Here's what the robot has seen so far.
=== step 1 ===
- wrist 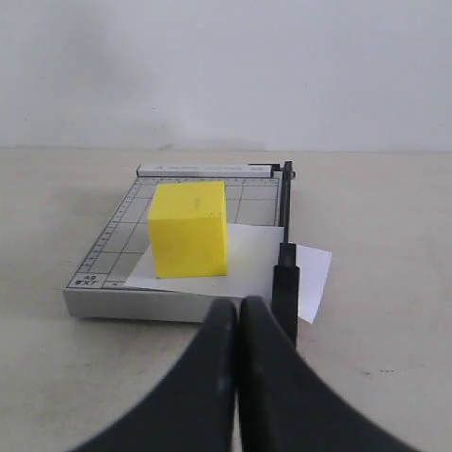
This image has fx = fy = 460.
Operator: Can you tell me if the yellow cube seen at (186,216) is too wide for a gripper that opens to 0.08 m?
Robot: No
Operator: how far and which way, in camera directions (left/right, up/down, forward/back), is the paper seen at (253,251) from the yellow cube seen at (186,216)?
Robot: 0.05 m right; 0.03 m down; 0.05 m forward
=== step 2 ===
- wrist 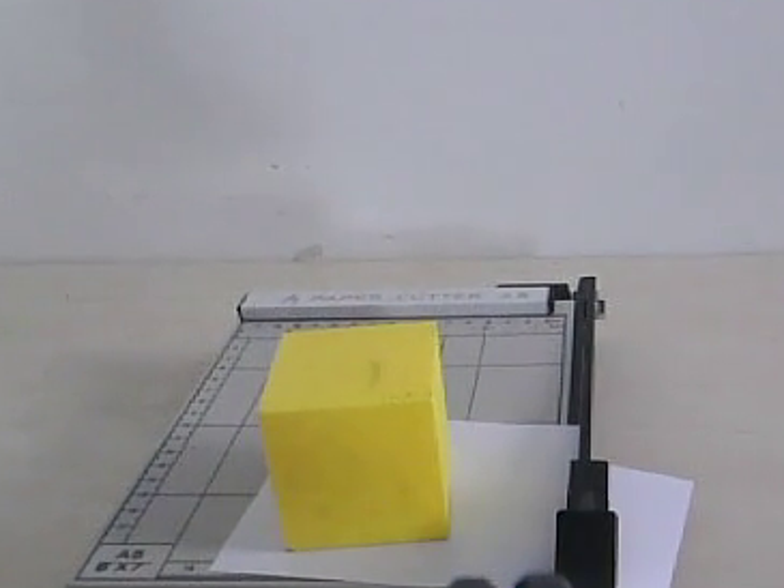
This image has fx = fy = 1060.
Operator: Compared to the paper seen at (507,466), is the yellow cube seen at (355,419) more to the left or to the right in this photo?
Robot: Left
